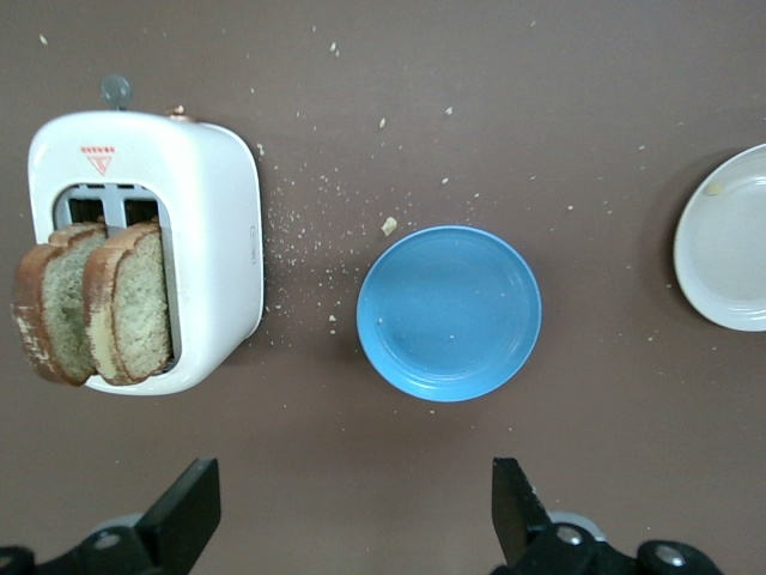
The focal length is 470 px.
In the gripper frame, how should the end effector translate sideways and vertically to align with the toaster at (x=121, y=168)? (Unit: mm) 181 mm to the left, 136 mm up
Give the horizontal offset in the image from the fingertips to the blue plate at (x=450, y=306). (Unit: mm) 80 mm to the right
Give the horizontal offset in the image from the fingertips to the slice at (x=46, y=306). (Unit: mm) 207 mm to the left
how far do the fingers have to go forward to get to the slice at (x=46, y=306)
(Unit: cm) 13.2 cm
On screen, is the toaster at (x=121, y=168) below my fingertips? no
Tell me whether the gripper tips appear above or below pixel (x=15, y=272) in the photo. below
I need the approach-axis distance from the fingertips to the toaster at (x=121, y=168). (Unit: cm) 17.9 cm
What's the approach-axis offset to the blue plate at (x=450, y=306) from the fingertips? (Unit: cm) 35.5 cm
